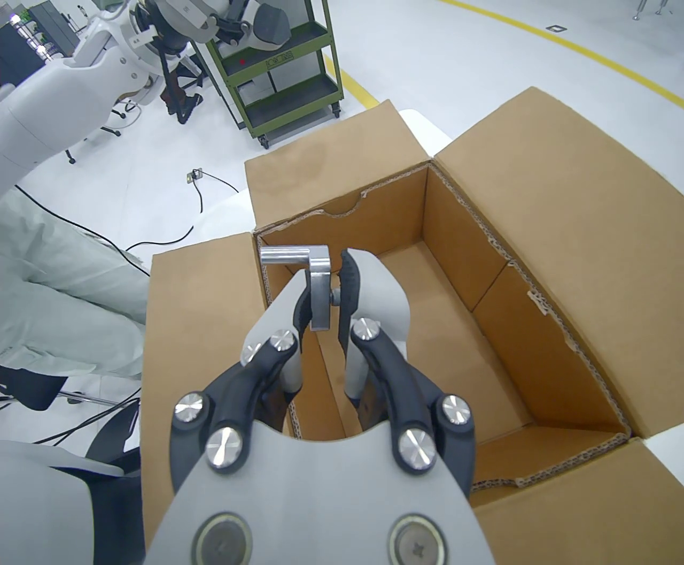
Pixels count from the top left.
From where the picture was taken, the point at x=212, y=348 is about 24 cm away.
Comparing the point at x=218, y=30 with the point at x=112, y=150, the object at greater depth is the point at x=112, y=150.
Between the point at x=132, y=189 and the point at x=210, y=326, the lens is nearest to the point at x=210, y=326.
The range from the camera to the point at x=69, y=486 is 27 cm.
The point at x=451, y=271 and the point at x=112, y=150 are 302 cm apart.
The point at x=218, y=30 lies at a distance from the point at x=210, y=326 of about 32 cm.
